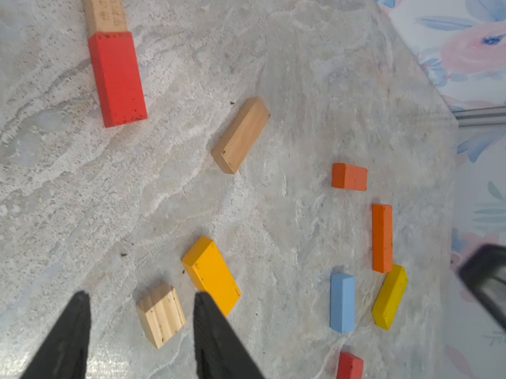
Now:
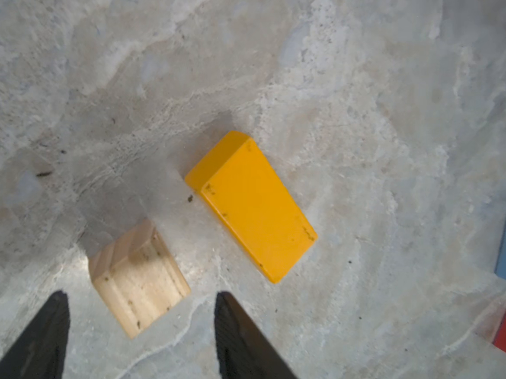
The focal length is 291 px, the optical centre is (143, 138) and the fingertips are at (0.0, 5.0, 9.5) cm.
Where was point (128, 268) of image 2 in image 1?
[161, 305]
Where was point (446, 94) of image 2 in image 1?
[292, 221]
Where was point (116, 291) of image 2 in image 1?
[154, 318]
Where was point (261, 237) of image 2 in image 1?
[217, 292]
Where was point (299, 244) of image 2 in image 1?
[233, 298]
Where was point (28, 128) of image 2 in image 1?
[120, 232]
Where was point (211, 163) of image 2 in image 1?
[195, 251]
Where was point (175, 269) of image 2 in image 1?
[180, 308]
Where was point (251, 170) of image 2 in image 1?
[213, 256]
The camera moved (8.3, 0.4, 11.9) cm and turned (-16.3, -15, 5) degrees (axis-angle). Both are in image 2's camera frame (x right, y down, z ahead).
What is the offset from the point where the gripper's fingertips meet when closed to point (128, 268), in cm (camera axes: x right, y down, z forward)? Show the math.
Match in image 1: (161, 305)
Lens distortion: small
Without the rotation = (161, 305) rotated by (16.3, 15, -5) degrees = (245, 209)
Parallax in x = 245 − 128 = 117 px
Pixels from centre = 245 − 143 = 102 px
Depth = (focal length × move right − pixels from centre × move ahead) ÷ parallax = (291 × 8.3 − 102 × 11.9) ÷ 117 = (2415.3 − 1213.8) ÷ 117 = 1201.5 ÷ 117 = 10.3 cm
Right of the camera ≈ -0.5 cm
Down from the camera ≈ 4.3 cm
From the fingertips = (right, down, depth) − fingertips = (-0.5, 4.3, 10.3) − (0.0, 5.0, 9.5) = (-0.5, -0.7, 0.8) cm
Would closing now pinch that exact spot? maybe
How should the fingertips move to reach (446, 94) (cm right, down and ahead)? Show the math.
Match in image 1: (292, 221)
Lens distortion: small
Without the rotation = (292, 221) rotated by (16.3, 15, -5) degrees = (402, 124)
Parallax in x = 402 − 446 = -44 px
Pixels from centre = 402 − 143 = 259 px
Depth = (focal length × move right − pixels from centre × move ahead) ÷ parallax = (291 × 8.3 − 259 × 11.9) ÷ (-44) = (2415.3 − 3082.1) ÷ (-44) = -666.8 ÷ (-44) = 15.2 cm
Right of the camera = (x − centre x) × depth ÷ focal length = (446 − 143) × 15.2 ÷ 291 = 15.8 cm
Down from the camera = (y − centre y) × depth ÷ focal length = (94 − 138) × 15.2 ÷ 291 = -2.3 cm
From the fingertips = (right, down, depth) − fingertips = (15.8, -2.3, 15.2) − (0.0, 5.0, 9.5) = (15.8, -7.3, 5.7) cm
Would closing now pinch that exact spot? no
